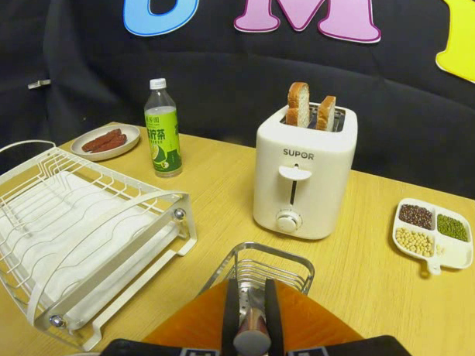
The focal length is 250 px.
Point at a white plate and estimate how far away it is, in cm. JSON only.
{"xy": [129, 131], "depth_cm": 65.9}
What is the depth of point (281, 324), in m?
0.089
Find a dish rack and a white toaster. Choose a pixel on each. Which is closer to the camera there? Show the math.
Dish rack: at (77, 224), depth ~ 33.6 cm
White toaster: at (304, 156), depth ~ 27.5 cm
Compare the depths: 27.5 < 33.6
Closer: white toaster
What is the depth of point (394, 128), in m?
0.554
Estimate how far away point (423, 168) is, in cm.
58.5
